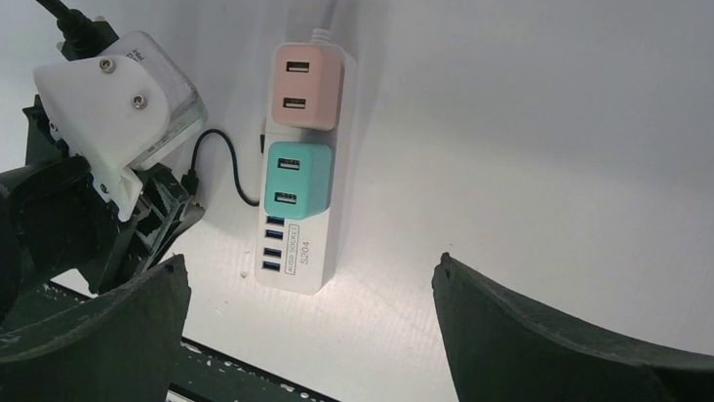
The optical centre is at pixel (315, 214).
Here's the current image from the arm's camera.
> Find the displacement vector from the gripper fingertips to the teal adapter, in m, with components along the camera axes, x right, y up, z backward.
[-0.007, 0.039, -0.069]
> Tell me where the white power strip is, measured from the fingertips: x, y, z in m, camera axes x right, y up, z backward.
[-0.004, -0.002, -0.122]
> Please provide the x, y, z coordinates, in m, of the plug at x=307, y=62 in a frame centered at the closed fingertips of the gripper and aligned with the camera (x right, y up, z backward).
[-0.002, 0.092, -0.059]
